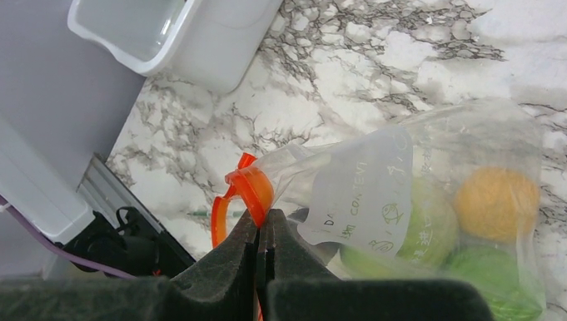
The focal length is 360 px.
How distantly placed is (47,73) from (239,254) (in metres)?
0.663

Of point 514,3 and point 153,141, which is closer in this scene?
point 514,3

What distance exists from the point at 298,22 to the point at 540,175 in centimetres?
34.3

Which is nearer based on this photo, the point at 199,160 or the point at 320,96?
the point at 320,96

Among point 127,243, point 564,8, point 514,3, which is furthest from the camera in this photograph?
point 127,243

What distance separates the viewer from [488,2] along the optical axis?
36.2 cm

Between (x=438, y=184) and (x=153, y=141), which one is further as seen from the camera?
(x=153, y=141)

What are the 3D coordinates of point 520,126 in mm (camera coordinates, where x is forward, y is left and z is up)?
(317, -209, 30)

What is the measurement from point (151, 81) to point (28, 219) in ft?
1.151

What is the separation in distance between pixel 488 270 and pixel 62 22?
0.682 m

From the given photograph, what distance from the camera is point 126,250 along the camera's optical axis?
18.97 inches

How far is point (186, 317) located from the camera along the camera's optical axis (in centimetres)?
3.8

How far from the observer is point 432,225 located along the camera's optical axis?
0.276 metres

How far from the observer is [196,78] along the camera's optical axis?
477 mm

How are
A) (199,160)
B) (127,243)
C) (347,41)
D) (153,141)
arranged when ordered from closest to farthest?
(347,41) → (127,243) → (199,160) → (153,141)

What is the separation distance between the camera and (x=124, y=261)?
477mm

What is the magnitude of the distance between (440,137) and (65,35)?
0.603 m

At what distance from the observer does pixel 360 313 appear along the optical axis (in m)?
0.032

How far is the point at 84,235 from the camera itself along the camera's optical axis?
43.5 centimetres

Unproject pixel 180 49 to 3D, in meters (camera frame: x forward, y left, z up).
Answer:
(0.416, 0.119, 0.127)

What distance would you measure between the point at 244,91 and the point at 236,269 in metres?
0.462

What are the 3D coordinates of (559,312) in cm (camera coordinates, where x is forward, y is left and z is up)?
(27.5, -21.5, -11.8)

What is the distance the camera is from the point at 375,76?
0.412 metres
